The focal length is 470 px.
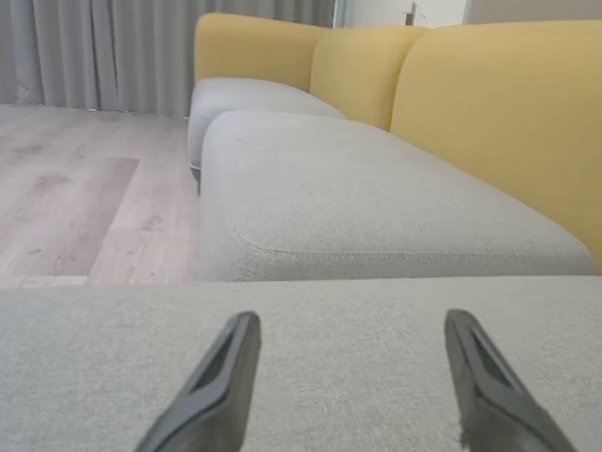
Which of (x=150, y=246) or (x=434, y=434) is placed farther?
(x=150, y=246)

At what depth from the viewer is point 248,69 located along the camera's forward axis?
2.702m

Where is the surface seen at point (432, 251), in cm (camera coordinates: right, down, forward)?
(16.6, 3.2, 58.1)

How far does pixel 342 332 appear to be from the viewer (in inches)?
11.57

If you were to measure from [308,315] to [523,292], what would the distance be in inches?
7.98

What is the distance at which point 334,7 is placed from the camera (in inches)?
137.81

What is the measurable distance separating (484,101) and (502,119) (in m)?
0.094

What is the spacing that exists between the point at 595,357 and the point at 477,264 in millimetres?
309

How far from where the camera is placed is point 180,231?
57.59 inches

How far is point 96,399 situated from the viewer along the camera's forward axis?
0.225m

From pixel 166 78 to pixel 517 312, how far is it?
345.1cm

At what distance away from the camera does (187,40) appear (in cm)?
339.4

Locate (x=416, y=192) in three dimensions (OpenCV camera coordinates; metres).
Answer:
(0.175, -0.050, 0.714)

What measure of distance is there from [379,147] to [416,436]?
2.929 ft

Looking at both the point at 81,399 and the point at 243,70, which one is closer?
the point at 81,399

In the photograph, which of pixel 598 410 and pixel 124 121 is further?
pixel 124 121

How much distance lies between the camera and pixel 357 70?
6.277 feet

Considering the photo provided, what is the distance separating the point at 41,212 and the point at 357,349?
147.9cm

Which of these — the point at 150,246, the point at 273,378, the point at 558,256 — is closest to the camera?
the point at 273,378

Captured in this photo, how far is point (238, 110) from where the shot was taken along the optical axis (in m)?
1.451

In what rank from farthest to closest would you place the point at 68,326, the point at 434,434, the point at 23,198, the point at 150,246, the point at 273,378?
1. the point at 23,198
2. the point at 150,246
3. the point at 68,326
4. the point at 273,378
5. the point at 434,434

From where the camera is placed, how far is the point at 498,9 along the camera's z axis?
1573mm

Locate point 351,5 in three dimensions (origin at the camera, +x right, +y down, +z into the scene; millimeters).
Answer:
(325, -1368, 3105)
